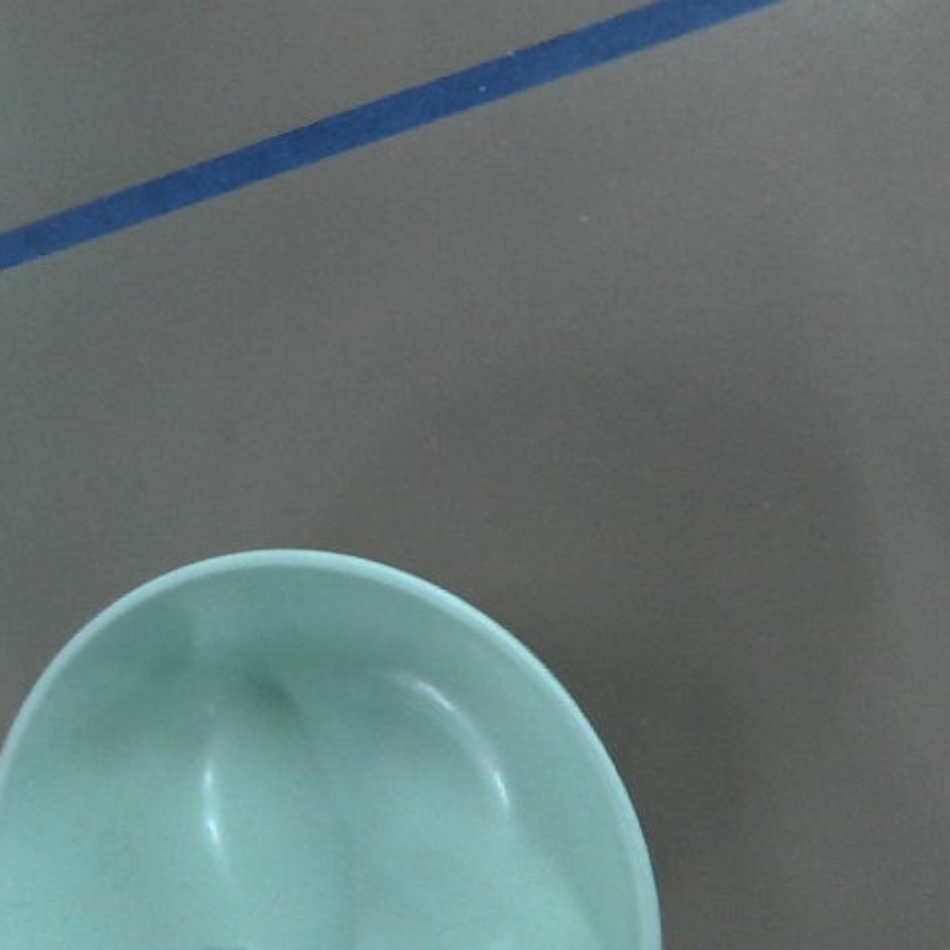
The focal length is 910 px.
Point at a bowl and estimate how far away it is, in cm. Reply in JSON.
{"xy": [291, 751], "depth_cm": 22.0}
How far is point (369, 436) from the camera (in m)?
0.229
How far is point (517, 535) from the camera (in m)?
0.220
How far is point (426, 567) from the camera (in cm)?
22.5
